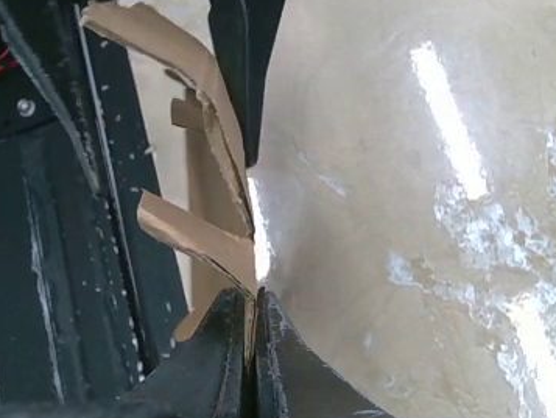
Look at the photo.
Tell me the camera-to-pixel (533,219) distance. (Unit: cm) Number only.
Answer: 36.8
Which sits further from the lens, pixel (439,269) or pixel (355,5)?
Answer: pixel (355,5)
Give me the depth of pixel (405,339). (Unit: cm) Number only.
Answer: 37.0
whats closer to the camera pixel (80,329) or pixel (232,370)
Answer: pixel (232,370)
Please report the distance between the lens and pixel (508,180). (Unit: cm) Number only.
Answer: 37.7
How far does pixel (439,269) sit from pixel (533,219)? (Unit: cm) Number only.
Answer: 6.2
